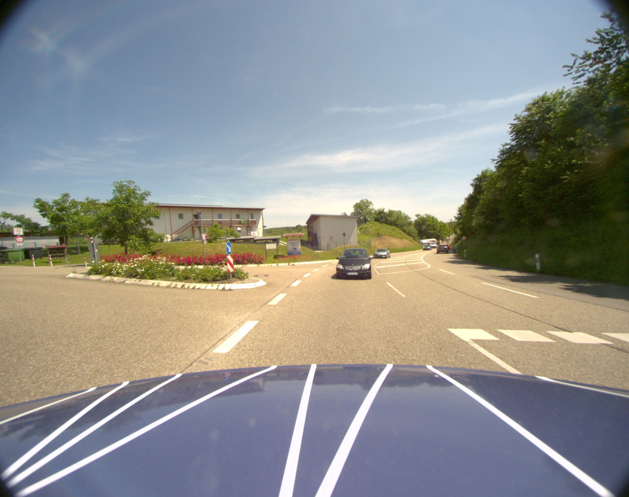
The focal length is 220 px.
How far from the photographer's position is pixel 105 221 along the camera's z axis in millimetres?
20328

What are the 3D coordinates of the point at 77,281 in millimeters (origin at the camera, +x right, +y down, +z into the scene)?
(-12227, 1684, 11510)

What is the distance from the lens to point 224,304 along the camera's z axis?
700cm

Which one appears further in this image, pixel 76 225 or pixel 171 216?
pixel 171 216

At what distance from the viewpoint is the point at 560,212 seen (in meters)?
13.8

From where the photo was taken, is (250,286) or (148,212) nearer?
(250,286)

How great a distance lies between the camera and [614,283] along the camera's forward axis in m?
8.13

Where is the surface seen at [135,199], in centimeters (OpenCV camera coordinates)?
(-1699, -460, 2137)

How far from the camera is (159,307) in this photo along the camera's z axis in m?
6.62

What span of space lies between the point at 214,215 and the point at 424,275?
145 ft

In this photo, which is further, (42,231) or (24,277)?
(42,231)

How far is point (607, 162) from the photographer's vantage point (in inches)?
427

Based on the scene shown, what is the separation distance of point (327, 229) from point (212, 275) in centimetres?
3349

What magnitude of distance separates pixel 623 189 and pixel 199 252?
28354mm

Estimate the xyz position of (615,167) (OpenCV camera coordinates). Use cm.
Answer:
(1412, -378, 1066)

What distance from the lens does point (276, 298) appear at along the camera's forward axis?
25.8ft

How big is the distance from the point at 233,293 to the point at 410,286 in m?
6.63

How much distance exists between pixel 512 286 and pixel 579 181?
1017cm

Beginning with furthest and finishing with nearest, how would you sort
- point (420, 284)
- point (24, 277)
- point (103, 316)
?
point (24, 277), point (420, 284), point (103, 316)

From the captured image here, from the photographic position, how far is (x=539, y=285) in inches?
320

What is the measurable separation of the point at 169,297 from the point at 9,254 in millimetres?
26308

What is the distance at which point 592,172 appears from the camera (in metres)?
11.9

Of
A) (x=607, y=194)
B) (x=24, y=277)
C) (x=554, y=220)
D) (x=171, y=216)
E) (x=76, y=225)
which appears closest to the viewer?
(x=607, y=194)
